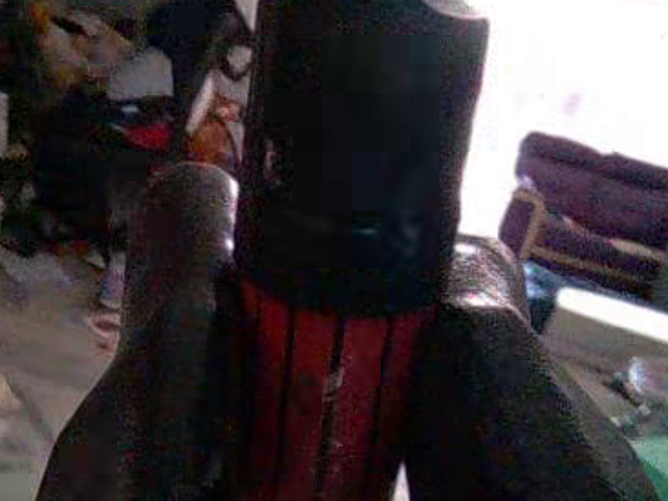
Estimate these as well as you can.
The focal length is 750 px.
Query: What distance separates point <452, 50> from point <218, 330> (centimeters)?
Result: Estimated: 3.5 cm.
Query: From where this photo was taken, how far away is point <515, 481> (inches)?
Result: It's 2.5 in away.
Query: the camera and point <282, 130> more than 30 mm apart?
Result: Yes.
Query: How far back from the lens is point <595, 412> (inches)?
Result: The camera is 2.9 in from point <595, 412>.
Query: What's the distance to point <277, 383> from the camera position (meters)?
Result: 0.080 m.
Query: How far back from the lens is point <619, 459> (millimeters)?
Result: Around 67 mm.
